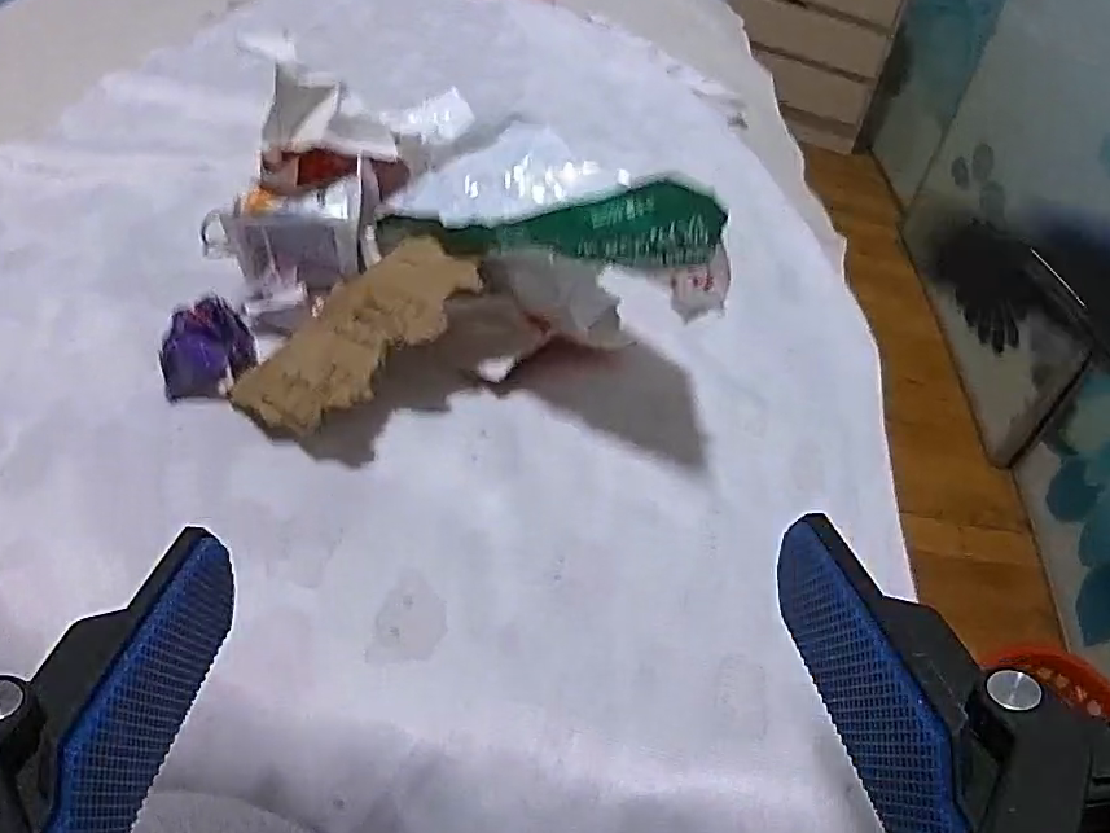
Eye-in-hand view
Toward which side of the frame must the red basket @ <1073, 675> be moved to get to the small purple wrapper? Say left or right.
left
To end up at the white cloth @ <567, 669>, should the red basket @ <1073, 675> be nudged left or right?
left
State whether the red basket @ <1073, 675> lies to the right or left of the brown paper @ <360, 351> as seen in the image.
right
